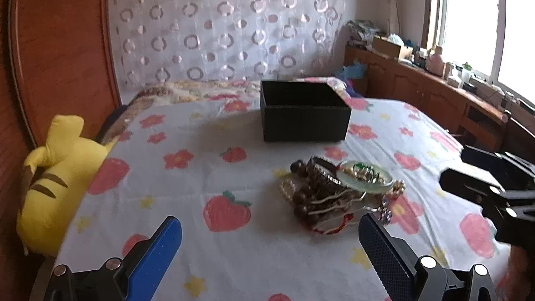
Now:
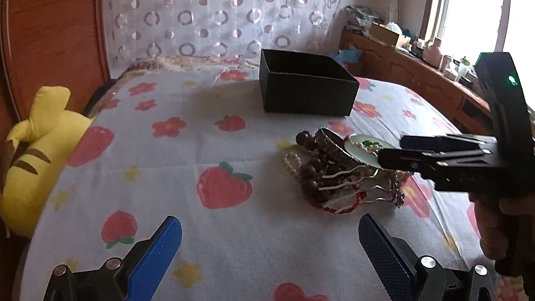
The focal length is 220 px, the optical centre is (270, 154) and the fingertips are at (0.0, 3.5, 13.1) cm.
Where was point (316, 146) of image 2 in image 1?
[307, 174]
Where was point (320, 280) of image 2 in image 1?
[307, 291]
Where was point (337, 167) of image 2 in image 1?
[326, 192]
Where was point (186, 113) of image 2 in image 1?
[193, 146]
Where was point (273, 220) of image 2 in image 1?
[268, 241]
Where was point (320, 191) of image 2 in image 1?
[310, 215]
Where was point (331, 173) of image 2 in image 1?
[321, 198]
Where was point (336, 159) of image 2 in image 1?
[324, 185]
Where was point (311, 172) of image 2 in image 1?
[301, 199]
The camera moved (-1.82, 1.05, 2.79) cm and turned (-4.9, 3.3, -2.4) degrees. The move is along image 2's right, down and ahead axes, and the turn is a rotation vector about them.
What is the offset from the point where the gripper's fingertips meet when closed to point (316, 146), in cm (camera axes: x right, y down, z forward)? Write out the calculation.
In image 1: (307, 174)
Lens distortion: small
Corrected for the turn = (307, 174) rotated by (4.9, -3.3, 2.4) degrees = (293, 156)
Parallax in x = 293 - 316 = -23 px
Pixels from centre = 293 - 270 = 23 px
Depth = (focal length · move right - pixels from centre · move ahead) / parallax = (220 · (-1.82) - 23 · 2.79) / (-23) = (-400.4 - 64.17) / (-23) = -464.57 / (-23) = 20.2 cm
Right of the camera = (x - centre x) · depth / focal length = (316 - 270) · 20.2 / 220 = 4.2 cm
Down from the camera = (y - centre y) · depth / focal length = (146 - 154) · 20.2 / 220 = -0.7 cm
Offset = (right, down, depth) - fingertips = (4.2, -0.7, 20.2) - (0.0, 3.5, 13.1) = (4.2, -4.2, 7.1) cm
Would the fingertips close on that exact spot? no
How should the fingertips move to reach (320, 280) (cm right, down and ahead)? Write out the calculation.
In image 1: (307, 291)
Lens distortion: large, but it has little effect on this depth
Corrected for the turn = (307, 291) rotated by (4.9, -3.3, 2.4) degrees = (288, 266)
Parallax in x = 288 - 320 = -32 px
Pixels from centre = 288 - 270 = 18 px
Depth = (focal length · move right - pixels from centre · move ahead) / parallax = (220 · (-1.82) - 18 · 2.79) / (-32) = (-400.4 - 50.22) / (-32) = -450.62 / (-32) = 14.1 cm
Right of the camera ≈ 3.7 cm
Down from the camera ≈ 9.3 cm
Offset = (right, down, depth) - fingertips = (3.7, 9.3, 14.1) - (0.0, 3.5, 13.1) = (3.7, 5.8, 1.0) cm
Would the fingertips close on that exact spot? no
